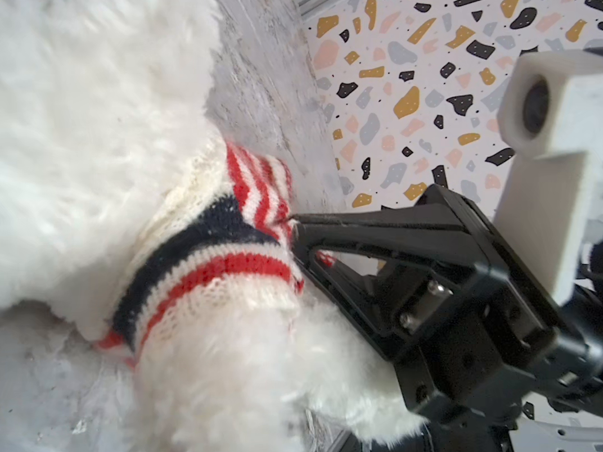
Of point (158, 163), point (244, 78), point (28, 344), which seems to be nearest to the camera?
point (158, 163)

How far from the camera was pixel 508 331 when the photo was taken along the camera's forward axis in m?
0.171

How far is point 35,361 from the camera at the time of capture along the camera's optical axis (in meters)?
0.133

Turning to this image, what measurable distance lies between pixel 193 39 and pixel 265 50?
458mm

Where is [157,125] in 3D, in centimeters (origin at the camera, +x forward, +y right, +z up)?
(9.5, -3.8, 2.5)

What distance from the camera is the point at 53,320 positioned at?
5.68 inches

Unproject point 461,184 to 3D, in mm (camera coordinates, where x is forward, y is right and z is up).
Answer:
(790, 289, 71)

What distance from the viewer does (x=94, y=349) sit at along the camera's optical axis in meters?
0.160

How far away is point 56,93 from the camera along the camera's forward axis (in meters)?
0.071

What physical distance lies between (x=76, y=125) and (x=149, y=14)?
3.1cm

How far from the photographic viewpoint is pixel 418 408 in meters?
0.181

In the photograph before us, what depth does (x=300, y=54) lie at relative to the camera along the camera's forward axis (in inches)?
28.17

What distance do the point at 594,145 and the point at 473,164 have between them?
0.678m

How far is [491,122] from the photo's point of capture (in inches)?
30.86

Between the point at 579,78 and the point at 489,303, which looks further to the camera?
the point at 489,303

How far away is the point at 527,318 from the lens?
16.5 cm

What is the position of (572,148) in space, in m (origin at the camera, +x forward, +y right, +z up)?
(0.151, 0.090, 0.025)

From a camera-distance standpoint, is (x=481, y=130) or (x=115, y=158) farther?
(x=481, y=130)

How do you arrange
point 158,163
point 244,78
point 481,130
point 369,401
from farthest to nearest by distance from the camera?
point 481,130, point 244,78, point 369,401, point 158,163

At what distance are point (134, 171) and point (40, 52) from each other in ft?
0.110

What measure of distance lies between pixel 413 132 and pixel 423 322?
0.685 m

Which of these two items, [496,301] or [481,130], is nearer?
[496,301]

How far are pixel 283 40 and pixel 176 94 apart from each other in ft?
1.930
